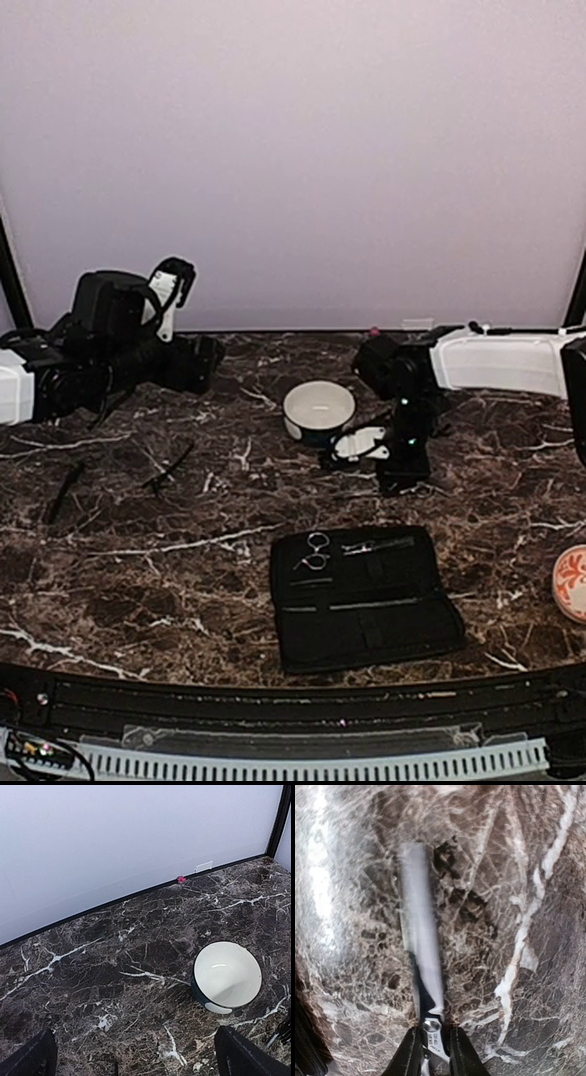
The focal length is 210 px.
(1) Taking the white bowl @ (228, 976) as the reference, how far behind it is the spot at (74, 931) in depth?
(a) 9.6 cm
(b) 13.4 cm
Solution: a
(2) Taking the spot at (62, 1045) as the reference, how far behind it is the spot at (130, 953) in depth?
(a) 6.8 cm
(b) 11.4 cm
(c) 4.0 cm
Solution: b
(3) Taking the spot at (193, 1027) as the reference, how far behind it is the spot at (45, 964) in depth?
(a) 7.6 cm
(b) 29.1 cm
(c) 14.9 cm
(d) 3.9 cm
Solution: a
